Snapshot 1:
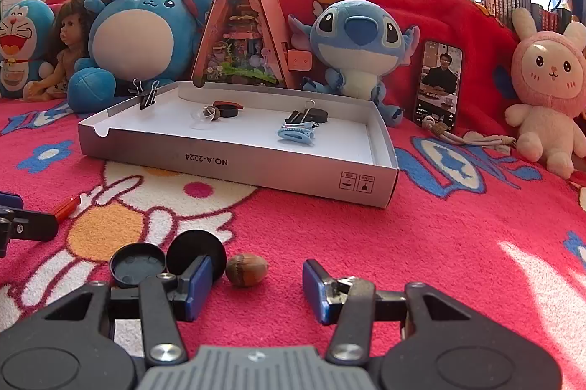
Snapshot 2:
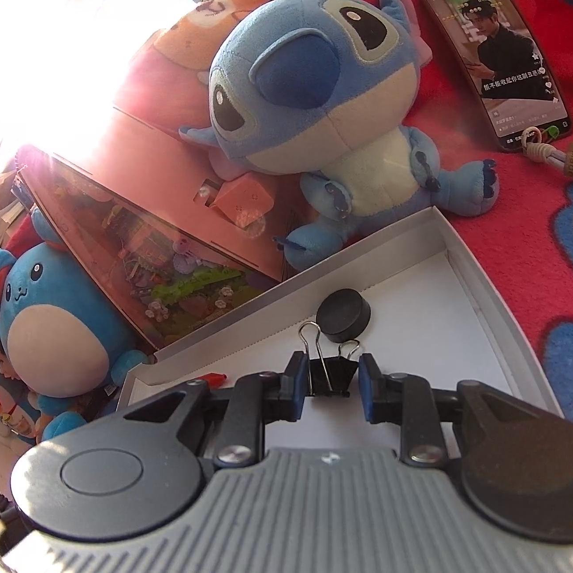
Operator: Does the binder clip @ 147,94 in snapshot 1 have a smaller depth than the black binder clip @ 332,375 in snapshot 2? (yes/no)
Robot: No.
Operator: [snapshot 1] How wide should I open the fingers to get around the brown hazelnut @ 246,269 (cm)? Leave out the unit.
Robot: 2.3
